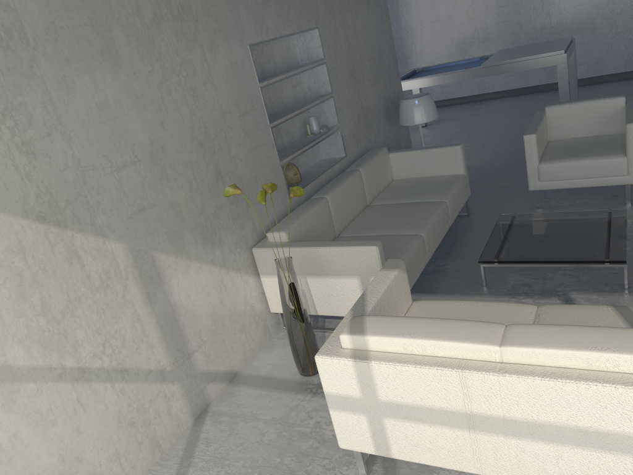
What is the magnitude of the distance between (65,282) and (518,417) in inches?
68.6

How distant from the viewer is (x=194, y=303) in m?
2.82

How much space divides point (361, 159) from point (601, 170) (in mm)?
1720

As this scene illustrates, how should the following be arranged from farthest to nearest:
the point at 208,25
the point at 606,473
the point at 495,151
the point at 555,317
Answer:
1. the point at 495,151
2. the point at 208,25
3. the point at 555,317
4. the point at 606,473

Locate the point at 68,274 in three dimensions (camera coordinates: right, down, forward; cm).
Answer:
(-99, 15, 220)

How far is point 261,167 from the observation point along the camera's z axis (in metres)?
3.36

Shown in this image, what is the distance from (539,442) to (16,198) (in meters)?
1.99

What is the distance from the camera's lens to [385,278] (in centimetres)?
244

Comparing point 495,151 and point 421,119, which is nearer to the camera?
point 421,119

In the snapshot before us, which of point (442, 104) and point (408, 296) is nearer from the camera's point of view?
point (408, 296)

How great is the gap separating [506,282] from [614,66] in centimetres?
589

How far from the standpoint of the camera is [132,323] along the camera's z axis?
247 centimetres

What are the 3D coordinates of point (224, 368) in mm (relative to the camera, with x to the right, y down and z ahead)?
(-508, 719, 3013)

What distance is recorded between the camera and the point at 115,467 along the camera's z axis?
2.38 m

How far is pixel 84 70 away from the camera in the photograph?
7.50 ft

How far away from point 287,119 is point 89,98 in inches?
60.3

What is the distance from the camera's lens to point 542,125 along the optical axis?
431 centimetres

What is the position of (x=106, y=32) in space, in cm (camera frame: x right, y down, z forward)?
(-92, -89, 239)

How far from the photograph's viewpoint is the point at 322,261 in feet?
9.85

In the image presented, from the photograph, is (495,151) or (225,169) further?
(495,151)

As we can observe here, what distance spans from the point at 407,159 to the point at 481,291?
4.99 ft

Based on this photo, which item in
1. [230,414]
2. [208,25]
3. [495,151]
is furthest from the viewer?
[495,151]

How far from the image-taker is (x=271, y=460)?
94.7 inches
